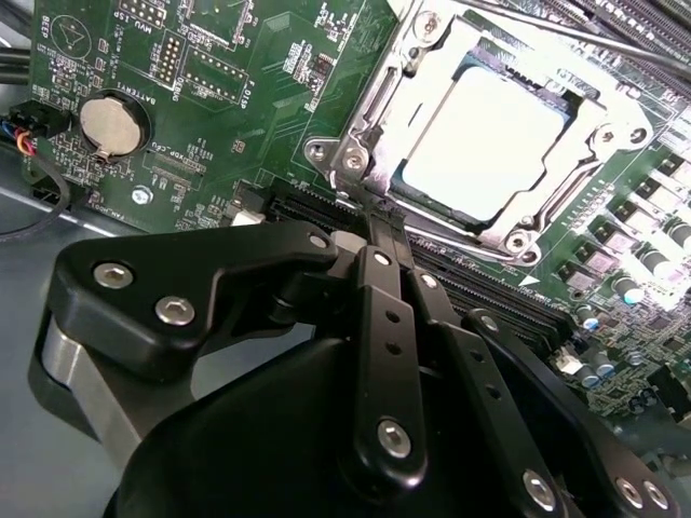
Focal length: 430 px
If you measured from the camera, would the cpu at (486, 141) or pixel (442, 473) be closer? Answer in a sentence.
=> Between the cpu at (486, 141) and pixel (442, 473), the one that comes first in depth is pixel (442, 473).
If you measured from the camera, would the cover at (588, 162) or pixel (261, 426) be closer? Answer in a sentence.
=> Between the cover at (588, 162) and pixel (261, 426), the one that comes first in depth is pixel (261, 426).
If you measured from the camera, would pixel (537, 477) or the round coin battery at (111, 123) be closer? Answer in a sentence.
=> Between pixel (537, 477) and the round coin battery at (111, 123), the one that comes first in depth is pixel (537, 477).
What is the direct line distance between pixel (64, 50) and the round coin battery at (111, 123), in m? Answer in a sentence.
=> The vector from pixel (64, 50) to the round coin battery at (111, 123) has a length of 0.026 metres.
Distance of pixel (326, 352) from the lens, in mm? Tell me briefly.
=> The camera sees pixel (326, 352) at a depth of 85 millimetres.
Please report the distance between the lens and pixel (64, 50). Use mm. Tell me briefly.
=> The range from the camera to pixel (64, 50) is 136 millimetres.
